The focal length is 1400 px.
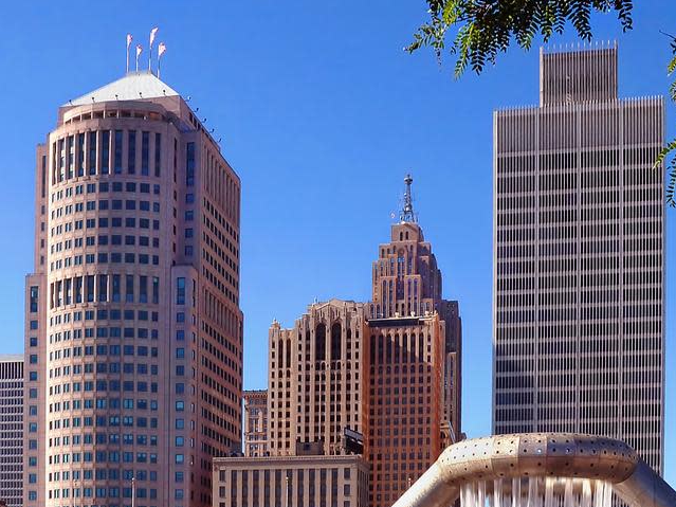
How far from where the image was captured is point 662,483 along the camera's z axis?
37.8 metres

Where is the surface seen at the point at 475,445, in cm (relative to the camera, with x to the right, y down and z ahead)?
(369, 514, 3745)

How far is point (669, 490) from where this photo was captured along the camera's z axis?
37862 mm

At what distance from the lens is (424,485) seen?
39.0 metres

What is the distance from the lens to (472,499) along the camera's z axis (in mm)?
38795

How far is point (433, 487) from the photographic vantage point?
127ft

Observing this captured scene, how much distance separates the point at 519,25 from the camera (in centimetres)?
850

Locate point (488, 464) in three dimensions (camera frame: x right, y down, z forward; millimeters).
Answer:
(3967, 5558, 36810)

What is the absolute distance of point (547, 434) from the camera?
37.6 metres

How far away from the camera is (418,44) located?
8.97 meters

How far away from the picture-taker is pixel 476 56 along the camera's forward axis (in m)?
8.57

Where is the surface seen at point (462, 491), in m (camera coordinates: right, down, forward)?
(3.46, 6.60, 38.65)
